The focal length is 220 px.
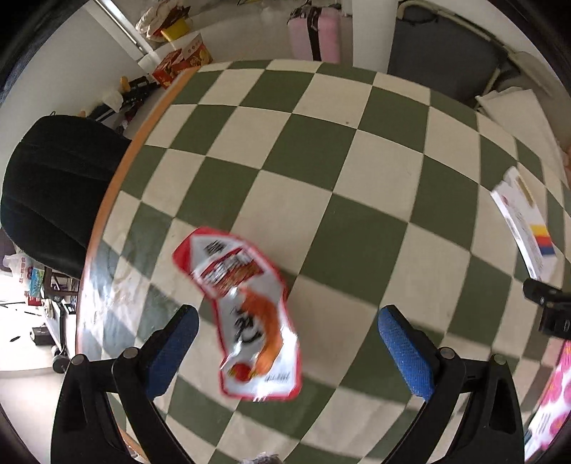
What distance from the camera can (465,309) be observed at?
155 mm

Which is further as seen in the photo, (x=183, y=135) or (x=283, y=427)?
(x=183, y=135)

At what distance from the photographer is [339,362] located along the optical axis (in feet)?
0.563

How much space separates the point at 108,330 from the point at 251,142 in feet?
1.094

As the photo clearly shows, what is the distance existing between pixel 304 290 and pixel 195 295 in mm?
114

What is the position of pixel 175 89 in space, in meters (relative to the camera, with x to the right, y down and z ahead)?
(-0.210, -0.288, 0.298)

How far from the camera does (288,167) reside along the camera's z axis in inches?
8.55

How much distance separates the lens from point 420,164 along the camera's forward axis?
19.1 cm

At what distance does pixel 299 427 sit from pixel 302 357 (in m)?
0.085

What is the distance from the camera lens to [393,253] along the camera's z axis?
0.181 metres

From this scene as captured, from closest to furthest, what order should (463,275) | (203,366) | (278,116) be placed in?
(463,275)
(203,366)
(278,116)

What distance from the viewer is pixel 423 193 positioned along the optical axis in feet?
0.610

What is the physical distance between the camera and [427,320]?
0.163 metres

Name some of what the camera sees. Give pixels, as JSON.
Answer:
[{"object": "black chair", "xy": [53, 186]}, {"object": "pink suitcase", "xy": [314, 32]}]

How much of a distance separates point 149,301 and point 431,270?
0.307 meters

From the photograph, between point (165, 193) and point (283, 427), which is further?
point (165, 193)

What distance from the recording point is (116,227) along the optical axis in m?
0.254

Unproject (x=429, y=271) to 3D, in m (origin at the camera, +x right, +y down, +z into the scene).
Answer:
(0.132, 0.027, 0.171)
